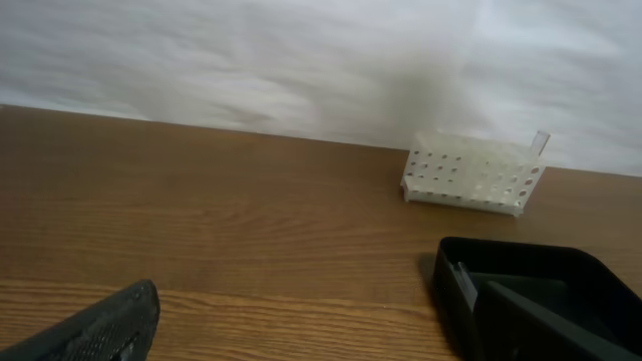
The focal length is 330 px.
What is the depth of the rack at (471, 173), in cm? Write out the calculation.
Actual span ≈ 19.2 cm
Edges: (408, 157), (540, 175)
Span in the image = sqrt((540 - 408)^2 + (175 - 157)^2) = 133 px
Distance from the camera = focal length * actual span / span in the image = 330 * 19.2 / 133 = 47.6 cm
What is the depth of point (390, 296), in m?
0.32
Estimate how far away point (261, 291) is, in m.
0.31
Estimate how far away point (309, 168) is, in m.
0.53
